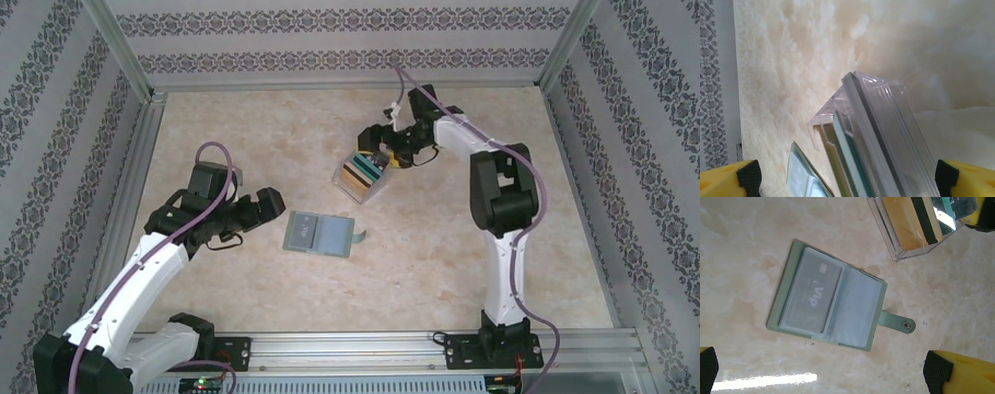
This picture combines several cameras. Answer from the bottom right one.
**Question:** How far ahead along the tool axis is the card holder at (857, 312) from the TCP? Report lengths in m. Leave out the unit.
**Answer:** 0.171

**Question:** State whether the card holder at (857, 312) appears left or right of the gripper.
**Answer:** right

